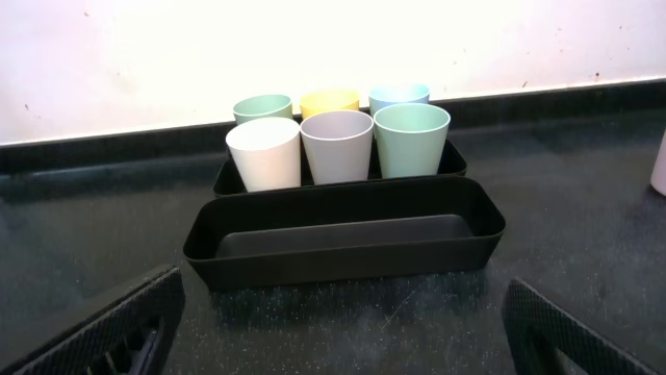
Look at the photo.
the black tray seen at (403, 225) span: 263 millimetres
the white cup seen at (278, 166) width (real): 66 millimetres
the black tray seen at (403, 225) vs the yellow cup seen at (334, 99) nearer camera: The black tray
